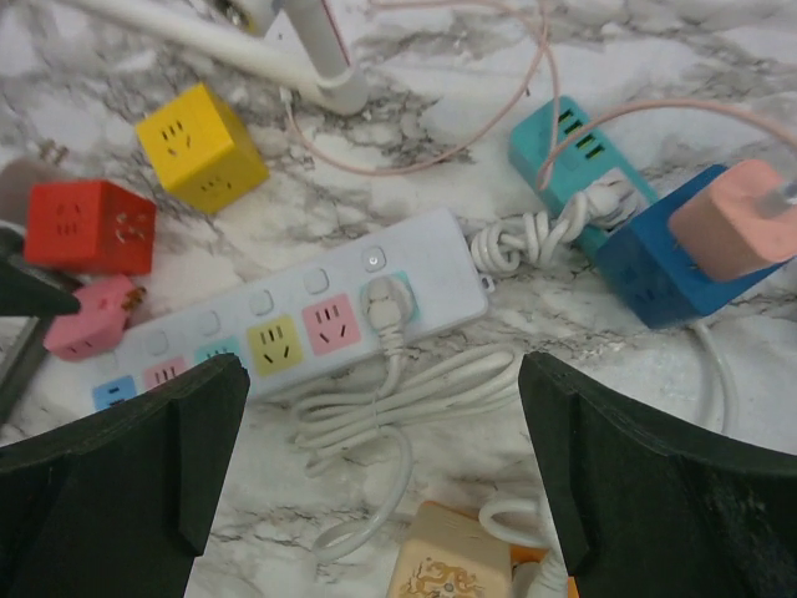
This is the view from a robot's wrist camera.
[INFO] lens-to-red cube adapter seen at (90, 227) distance: 33.5 centimetres
[INFO] the yellow cube seen at (203, 155) along-axis offset from fingertips: 20.7 centimetres
[INFO] the red cube adapter seen at (90, 227) side relative to gripper (left/right): Left
[INFO] gripper lateral delta to the yellow cube seen at (203, 155): Left by 12.6 centimetres
